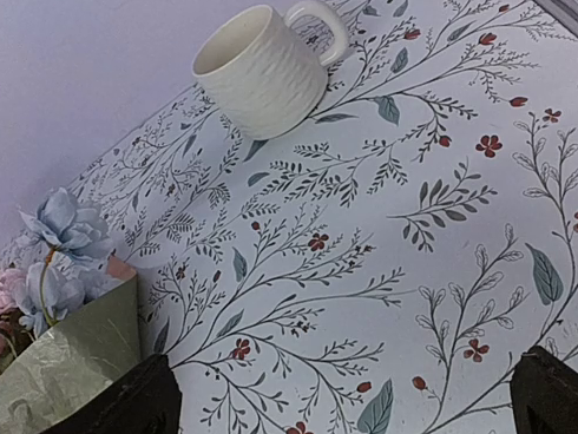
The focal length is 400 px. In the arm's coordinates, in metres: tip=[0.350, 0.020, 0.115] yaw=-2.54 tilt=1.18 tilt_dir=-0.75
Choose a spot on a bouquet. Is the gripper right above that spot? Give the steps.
Bouquet: pixel (59, 340)
Spot straight below the gripper: (451, 404)
Offset right in the picture ≈ -0.222 m
Offset up in the picture ≈ 0.028 m
Picture right, in the arm's axes = (cos(yaw), sin(yaw)) = (cos(-2.54), sin(-2.54)) = (-0.824, -0.566)
Picture up, in the arm's axes = (-sin(yaw), cos(yaw)) = (0.566, -0.824)
Move = offset right * picture right + offset up * picture up = -0.222 * (-0.824, -0.566) + 0.028 * (0.566, -0.824) = (0.199, 0.103) m
New position = tip + move = (0.350, 0.020) + (0.199, 0.103) = (0.549, 0.123) m
Length of the move = sqrt(0.199^2 + 0.103^2) = 0.224 m
Lined up (within 0.02 m)? 0.224 >= 0.02, so no
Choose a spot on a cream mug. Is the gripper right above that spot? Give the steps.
Cream mug: pixel (265, 80)
Spot straight below the gripper: (451, 404)
Offset right in the picture ≈ -0.092 m
Offset up in the picture ≈ 0.233 m
Picture right, in the arm's axes = (cos(yaw), sin(yaw)) = (cos(-2.54), sin(-2.54)) = (-0.824, -0.566)
Picture up, in the arm's axes = (-sin(yaw), cos(yaw)) = (0.566, -0.824)
Move = offset right * picture right + offset up * picture up = -0.092 * (-0.824, -0.566) + 0.233 * (0.566, -0.824) = (0.208, -0.140) m
New position = tip + move = (0.350, 0.020) + (0.208, -0.140) = (0.558, -0.120) m
Length of the move = sqrt(0.208^2 + (-0.140)^2) = 0.251 m
Lined up (within 0.02 m)? 0.251 >= 0.02, so no
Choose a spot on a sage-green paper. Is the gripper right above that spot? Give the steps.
Sage-green paper: pixel (91, 349)
Spot straight below the gripper: (451, 404)
Offset right in the picture ≈ -0.208 m
Offset up in the picture ≈ 0.028 m
Picture right, in the arm's axes = (cos(yaw), sin(yaw)) = (cos(-2.54), sin(-2.54)) = (-0.824, -0.566)
Picture up, in the arm's axes = (-sin(yaw), cos(yaw)) = (0.566, -0.824)
Move = offset right * picture right + offset up * picture up = -0.208 * (-0.824, -0.566) + 0.028 * (0.566, -0.824) = (0.187, 0.095) m
New position = tip + move = (0.350, 0.020) + (0.187, 0.095) = (0.537, 0.115) m
Length of the move = sqrt(0.187^2 + 0.095^2) = 0.210 m
Lined up (within 0.02 m)? 0.210 >= 0.02, so no
